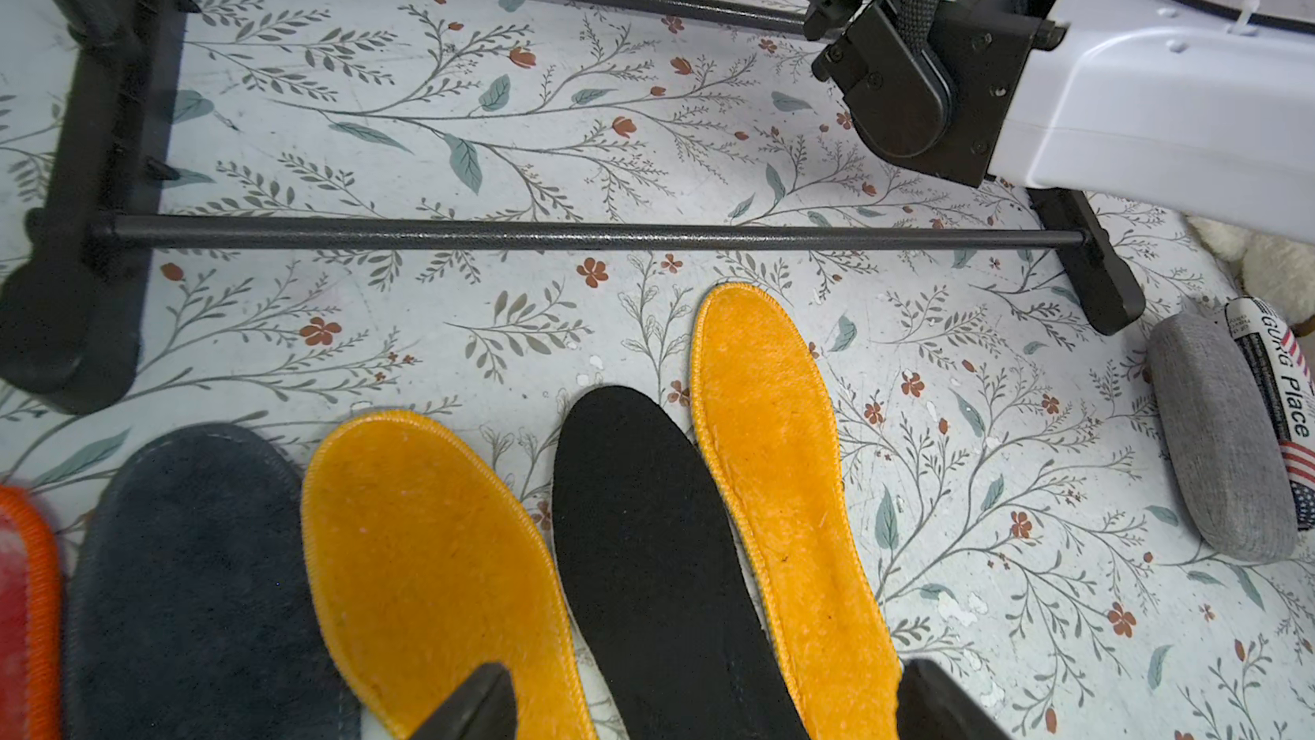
the grey felt roll located at (1222,444) grasp width	6.7 centimeters
the grey felt roll located at (1222,444) depth value	32.5 centimeters
